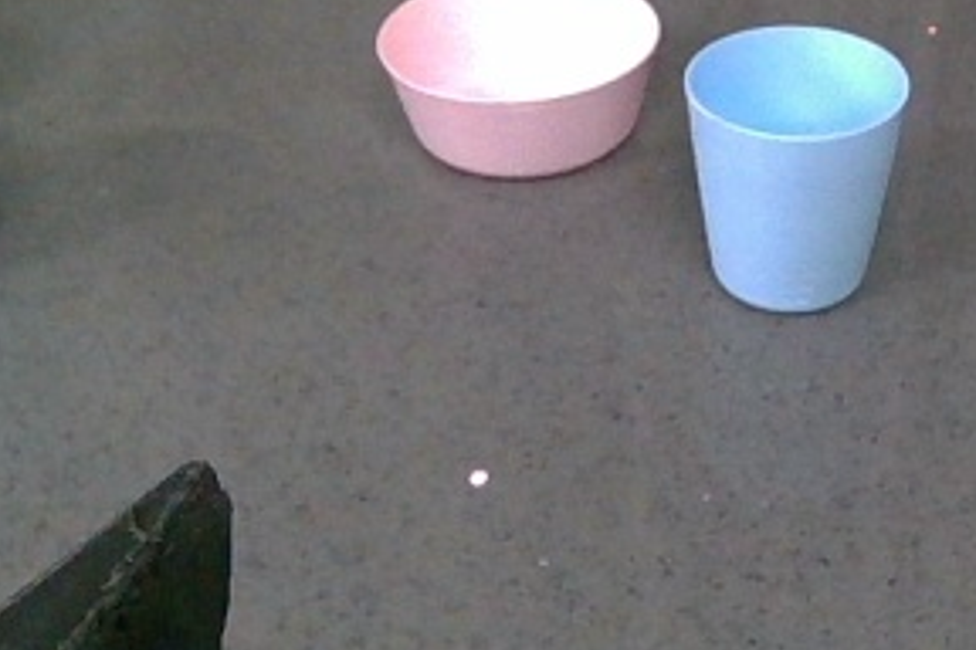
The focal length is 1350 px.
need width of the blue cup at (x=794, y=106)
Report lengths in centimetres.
approx. 6.4 centimetres

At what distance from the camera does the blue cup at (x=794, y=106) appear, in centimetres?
approx. 50.7 centimetres

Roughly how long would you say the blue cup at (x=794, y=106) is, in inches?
approx. 4.1 inches

